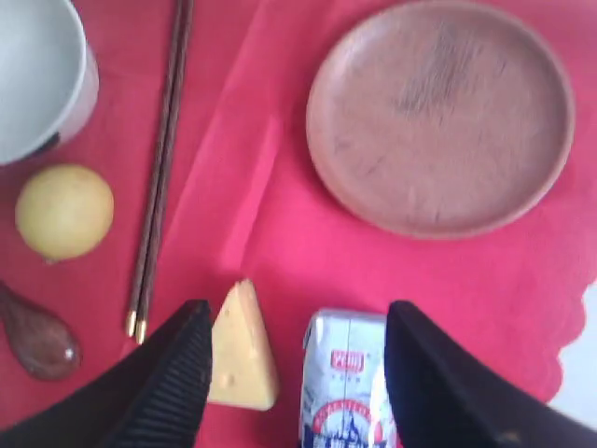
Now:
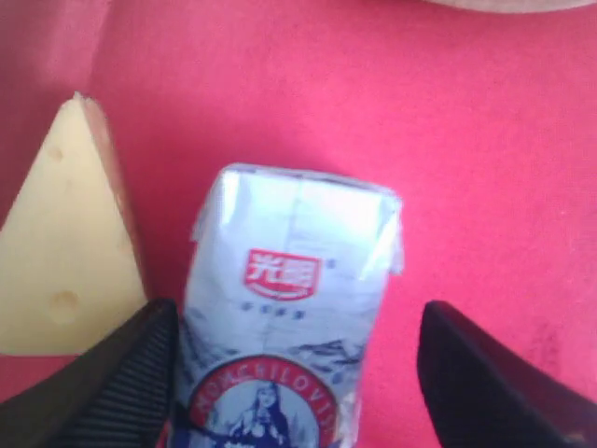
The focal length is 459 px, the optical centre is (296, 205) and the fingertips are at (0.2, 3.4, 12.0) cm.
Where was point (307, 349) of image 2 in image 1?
[363, 395]
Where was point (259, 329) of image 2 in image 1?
[341, 386]
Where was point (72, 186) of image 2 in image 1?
[232, 327]
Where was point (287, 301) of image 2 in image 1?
[351, 373]
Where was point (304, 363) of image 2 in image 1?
[362, 402]
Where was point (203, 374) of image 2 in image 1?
[317, 409]
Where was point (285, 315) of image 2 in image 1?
[351, 379]
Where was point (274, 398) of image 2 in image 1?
[351, 418]
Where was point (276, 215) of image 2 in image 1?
[341, 335]
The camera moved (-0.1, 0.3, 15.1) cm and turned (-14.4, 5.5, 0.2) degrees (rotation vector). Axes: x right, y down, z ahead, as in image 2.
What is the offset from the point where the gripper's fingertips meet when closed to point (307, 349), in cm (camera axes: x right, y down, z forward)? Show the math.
Same point in image 1: (363, 395)
Lens distortion: small
With the camera's turn undone = (363, 395) rotated by (14.4, -5.5, -0.2) degrees = (316, 269)
Disparity in y = 269 - 349 = -80 px
Pixels from centre = 269 - 205 = 64 px
Depth = (focal length · move down - pixels from centre · move ahead) / disparity = (459 · 0.3 - 64 · 15.1) / (-80) = (137.7 - 966.4) / (-80) = -828.7 / (-80) = 10.4 cm
Right of the camera = (x - centre x) · depth / focal length = (307 - 296) · 10.4 / 459 = 0.2 cm
Down from the camera = (y - centre y) · depth / focal length = (349 - 205) · 10.4 / 459 = 3.3 cm
Offset = (right, down, depth) - fingertips = (0.2, 3.3, 10.4) - (0.2, 3.4, 12.0) = (0.0, -0.1, -1.6) cm
Would closing now pinch that exact spot? yes
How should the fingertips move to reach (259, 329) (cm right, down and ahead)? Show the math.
Same point in image 1: (341, 386)
Lens distortion: small
With the camera's turn undone = (341, 386) rotated by (14.4, -5.5, -0.2) degrees = (296, 262)
Disparity in y = 262 - 329 = -67 px
Pixels from centre = 262 - 205 = 57 px
Depth = (focal length · move down - pixels from centre · move ahead) / disparity = (459 · 0.3 - 57 · 15.1) / (-67) = (137.7 - 860.7) / (-67) = -723 / (-67) = 10.8 cm
Right of the camera = (x - centre x) · depth / focal length = (259 - 296) · 10.8 / 459 = -0.9 cm
Down from the camera = (y - centre y) · depth / focal length = (329 - 205) · 10.8 / 459 = 2.9 cm
Offset = (right, down, depth) - fingertips = (-0.9, 2.9, 10.8) - (0.2, 3.4, 12.0) = (-1.1, -0.5, -1.2) cm
Would closing now pinch that exact spot? yes
